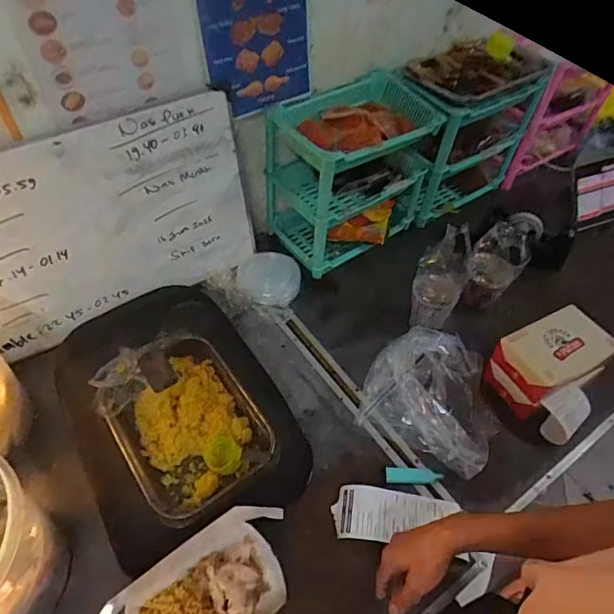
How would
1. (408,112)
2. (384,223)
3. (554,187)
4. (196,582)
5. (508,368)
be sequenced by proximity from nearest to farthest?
(196,582) < (508,368) < (408,112) < (384,223) < (554,187)

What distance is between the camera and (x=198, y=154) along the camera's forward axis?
2.754 ft

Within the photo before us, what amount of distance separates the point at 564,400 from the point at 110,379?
78.5 cm

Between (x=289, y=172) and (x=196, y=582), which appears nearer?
(x=196, y=582)

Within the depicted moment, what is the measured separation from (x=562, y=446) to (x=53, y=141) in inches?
37.73

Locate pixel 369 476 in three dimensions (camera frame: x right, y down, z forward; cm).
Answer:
(10.2, 27.8, 78.2)

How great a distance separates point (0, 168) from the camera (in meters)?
0.695

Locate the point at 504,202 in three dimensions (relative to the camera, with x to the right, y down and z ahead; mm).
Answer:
(554, -292, 1336)

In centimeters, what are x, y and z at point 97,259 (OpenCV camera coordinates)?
(-38.1, -8.7, 86.6)

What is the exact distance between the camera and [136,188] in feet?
2.702

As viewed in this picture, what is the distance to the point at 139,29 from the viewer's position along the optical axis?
2.272 ft

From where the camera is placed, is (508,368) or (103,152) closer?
(103,152)

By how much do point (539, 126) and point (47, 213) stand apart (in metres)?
1.137

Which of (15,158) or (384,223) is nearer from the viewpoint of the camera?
(15,158)

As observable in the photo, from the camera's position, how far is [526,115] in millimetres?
1125

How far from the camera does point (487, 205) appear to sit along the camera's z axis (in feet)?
4.233

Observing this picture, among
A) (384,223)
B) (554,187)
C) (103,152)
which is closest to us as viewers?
(103,152)

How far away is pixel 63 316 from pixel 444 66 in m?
0.922

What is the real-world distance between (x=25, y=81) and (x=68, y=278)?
0.334 metres

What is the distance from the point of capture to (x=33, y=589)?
1.993 feet

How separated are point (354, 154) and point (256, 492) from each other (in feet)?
1.921

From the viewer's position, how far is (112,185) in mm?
793

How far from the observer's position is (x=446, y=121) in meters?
0.944
